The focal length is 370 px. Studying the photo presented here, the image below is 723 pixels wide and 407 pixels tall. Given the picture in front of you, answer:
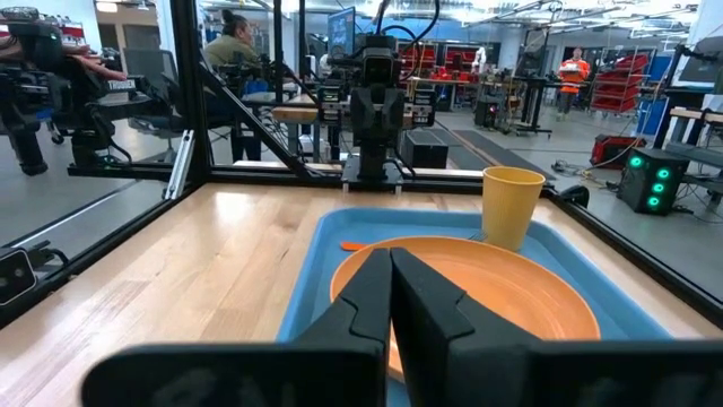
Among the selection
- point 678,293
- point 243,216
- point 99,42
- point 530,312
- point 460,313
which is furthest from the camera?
point 99,42

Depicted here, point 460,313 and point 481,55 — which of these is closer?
point 460,313

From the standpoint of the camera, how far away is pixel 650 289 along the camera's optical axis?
45.0cm

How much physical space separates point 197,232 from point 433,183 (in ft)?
1.522

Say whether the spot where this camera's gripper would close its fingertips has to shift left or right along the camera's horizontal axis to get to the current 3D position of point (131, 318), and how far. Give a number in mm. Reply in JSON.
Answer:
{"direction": "left", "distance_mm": 239}

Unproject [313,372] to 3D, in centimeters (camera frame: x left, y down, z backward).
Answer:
(0.4, 1.6, -3.4)

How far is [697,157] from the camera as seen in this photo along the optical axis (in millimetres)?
3023

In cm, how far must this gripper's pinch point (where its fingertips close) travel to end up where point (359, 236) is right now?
44.6

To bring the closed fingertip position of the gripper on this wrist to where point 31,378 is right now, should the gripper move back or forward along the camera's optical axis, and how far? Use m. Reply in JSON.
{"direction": "forward", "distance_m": 0.182}

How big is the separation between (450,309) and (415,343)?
15 mm

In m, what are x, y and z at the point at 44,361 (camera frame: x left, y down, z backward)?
(0.267, 0.133, -0.307)

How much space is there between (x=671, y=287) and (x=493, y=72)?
5073 millimetres

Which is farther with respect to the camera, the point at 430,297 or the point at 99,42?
the point at 99,42

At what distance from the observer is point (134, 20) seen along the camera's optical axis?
4184 mm

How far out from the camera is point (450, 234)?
0.575 meters

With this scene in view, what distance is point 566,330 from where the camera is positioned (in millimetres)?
343

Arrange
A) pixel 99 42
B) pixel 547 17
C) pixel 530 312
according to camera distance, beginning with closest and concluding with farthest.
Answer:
pixel 530 312, pixel 99 42, pixel 547 17

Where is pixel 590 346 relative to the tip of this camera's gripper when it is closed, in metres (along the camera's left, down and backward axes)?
(-0.012, -0.004, 0.074)

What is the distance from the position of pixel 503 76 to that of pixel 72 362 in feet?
17.784

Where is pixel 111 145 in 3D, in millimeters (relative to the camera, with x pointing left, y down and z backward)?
(540, -125, -788)

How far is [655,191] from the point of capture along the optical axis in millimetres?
3057

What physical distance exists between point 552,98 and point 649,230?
3.295 metres

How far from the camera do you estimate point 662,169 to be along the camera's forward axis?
117.54 inches

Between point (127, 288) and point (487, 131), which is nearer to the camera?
point (127, 288)

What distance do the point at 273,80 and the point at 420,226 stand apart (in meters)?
2.164

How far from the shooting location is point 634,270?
494 mm

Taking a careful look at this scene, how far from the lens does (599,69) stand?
15.436ft
